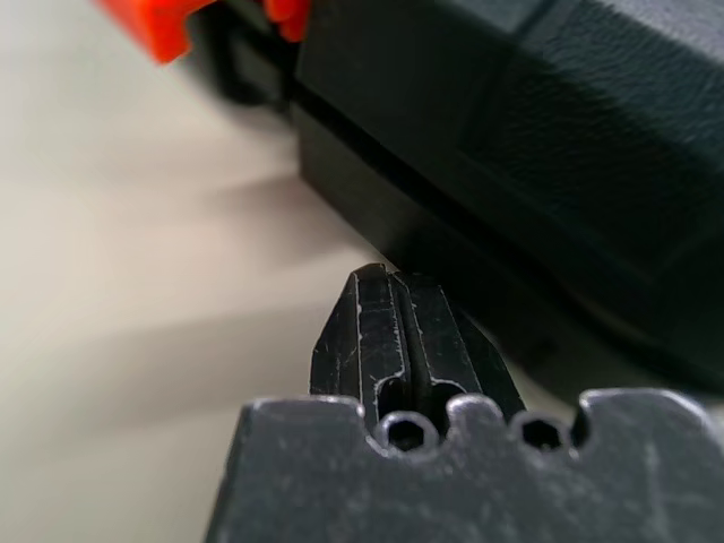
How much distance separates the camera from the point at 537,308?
0.073 meters

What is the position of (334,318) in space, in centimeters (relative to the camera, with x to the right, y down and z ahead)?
(-0.4, 0.8, 7.3)

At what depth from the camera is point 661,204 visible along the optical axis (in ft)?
0.198

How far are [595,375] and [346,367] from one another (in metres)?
0.044

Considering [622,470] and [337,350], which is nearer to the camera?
[622,470]

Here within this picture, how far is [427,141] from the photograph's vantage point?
0.225 feet

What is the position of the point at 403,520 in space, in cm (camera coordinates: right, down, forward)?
(0.4, 2.3, 4.1)

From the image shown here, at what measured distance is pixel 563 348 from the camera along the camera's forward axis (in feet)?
0.250

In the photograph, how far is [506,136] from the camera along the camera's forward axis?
0.214ft

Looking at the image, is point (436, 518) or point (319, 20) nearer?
point (436, 518)

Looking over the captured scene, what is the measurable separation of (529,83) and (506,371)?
1.56 inches

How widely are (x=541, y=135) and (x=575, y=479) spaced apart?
4.4 cm

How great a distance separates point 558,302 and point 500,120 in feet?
0.097

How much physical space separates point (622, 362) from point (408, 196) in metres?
0.043

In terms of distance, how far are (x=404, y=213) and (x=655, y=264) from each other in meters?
0.041

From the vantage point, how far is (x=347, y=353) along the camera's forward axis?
0.064m

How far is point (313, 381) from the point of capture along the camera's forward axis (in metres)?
0.063

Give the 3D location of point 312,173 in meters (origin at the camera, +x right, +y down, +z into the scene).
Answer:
(-0.010, -0.022, 0.102)

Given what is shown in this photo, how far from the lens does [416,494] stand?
0.043 meters

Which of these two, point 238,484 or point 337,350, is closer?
point 238,484

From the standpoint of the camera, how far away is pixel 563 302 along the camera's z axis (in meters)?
0.070
